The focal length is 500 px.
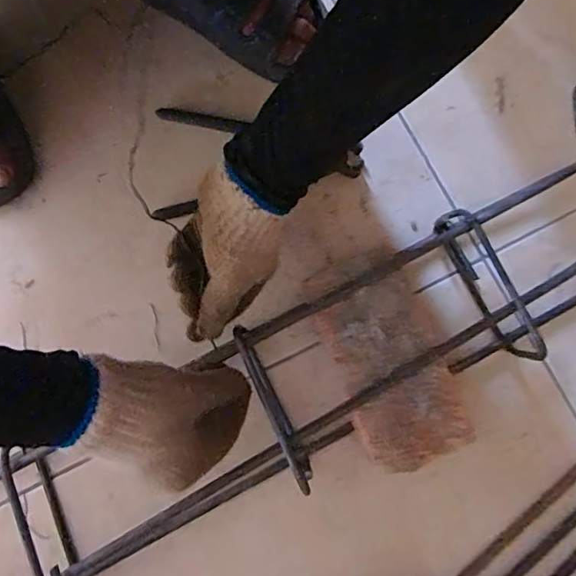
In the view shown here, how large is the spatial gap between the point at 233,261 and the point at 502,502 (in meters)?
0.338

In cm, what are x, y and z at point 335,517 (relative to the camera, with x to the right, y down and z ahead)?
(3.9, 19.9, 48.8)

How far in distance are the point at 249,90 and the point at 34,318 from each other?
12.40 inches

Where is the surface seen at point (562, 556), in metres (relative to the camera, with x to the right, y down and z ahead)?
(0.241, 0.232, 0.515)

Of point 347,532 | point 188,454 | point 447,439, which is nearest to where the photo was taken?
point 188,454

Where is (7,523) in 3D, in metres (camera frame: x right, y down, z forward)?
(-0.248, 0.202, 0.452)

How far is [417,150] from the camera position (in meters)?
0.520

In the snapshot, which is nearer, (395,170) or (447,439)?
(447,439)

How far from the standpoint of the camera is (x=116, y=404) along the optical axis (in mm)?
317

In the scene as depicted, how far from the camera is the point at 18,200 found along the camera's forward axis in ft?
1.543

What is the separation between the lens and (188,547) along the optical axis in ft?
1.545

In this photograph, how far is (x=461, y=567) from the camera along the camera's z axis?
0.487m

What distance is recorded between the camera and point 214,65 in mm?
494

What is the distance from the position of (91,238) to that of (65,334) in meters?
0.095

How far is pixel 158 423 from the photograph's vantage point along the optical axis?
0.335m

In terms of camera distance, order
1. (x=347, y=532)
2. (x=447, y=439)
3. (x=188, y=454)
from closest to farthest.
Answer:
(x=188, y=454), (x=447, y=439), (x=347, y=532)

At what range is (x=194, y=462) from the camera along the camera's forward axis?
1.166 ft

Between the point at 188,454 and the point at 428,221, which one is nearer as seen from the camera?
the point at 188,454

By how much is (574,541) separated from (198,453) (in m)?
0.371

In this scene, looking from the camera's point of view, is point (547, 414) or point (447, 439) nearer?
point (447, 439)

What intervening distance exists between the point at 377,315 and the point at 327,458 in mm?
143

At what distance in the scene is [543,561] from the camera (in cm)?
51.1

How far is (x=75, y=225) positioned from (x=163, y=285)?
10.9 centimetres
